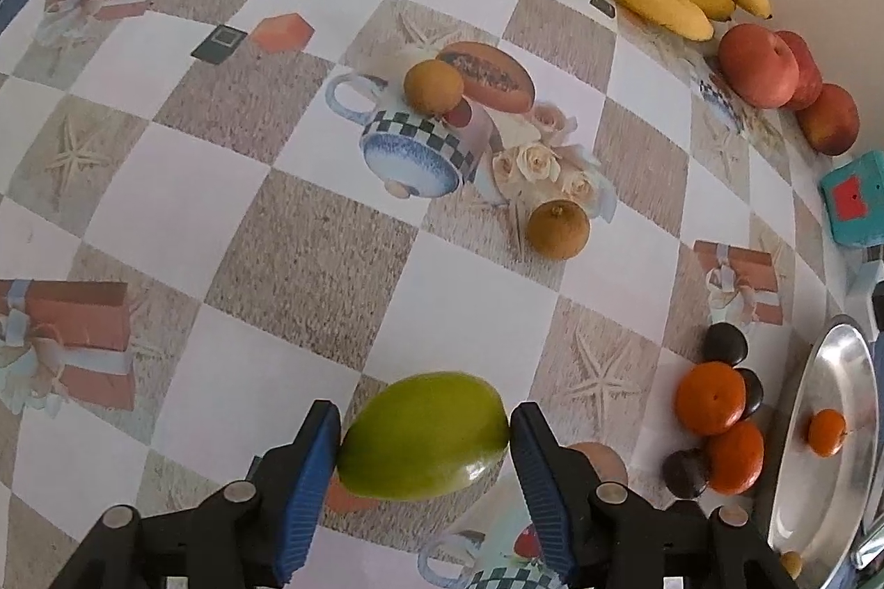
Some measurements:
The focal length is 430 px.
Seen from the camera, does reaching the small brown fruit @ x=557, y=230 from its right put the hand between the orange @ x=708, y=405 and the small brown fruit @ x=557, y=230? Yes.
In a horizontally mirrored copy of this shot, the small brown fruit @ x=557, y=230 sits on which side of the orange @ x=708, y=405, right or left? Right.
